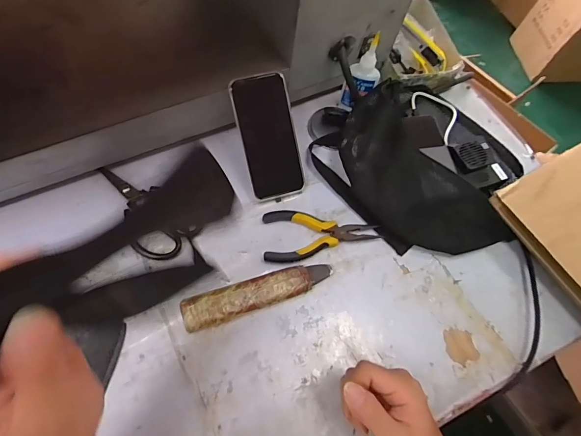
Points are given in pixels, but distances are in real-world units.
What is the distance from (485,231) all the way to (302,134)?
0.941 ft

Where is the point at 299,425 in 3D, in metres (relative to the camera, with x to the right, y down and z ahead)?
(0.008, 0.228, 0.400)

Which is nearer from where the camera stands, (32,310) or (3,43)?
(32,310)

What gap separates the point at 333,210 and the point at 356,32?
246 mm

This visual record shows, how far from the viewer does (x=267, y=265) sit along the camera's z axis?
1.520 ft

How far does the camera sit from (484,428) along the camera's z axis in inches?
44.72

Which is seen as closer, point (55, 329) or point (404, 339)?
point (55, 329)

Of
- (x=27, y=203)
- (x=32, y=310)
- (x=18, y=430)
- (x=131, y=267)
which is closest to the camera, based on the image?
(x=32, y=310)

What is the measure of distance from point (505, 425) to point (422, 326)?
0.911 metres

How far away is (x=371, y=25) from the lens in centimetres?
50.5

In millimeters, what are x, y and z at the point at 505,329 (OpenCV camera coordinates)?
(263, 137, 471)

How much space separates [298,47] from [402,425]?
439 mm

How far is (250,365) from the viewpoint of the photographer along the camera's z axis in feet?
1.367

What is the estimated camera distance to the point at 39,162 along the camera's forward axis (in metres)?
0.423

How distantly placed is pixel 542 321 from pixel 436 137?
0.266 m

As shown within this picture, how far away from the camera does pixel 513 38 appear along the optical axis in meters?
1.857

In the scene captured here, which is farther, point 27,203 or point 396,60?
point 396,60

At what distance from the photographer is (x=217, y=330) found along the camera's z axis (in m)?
0.427

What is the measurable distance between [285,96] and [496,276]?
367mm

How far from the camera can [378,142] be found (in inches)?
18.56

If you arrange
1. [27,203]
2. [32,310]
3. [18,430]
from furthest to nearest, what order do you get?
[27,203], [18,430], [32,310]

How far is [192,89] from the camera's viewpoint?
0.469 meters

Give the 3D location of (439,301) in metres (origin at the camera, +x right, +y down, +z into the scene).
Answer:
(0.187, 0.105, 0.475)
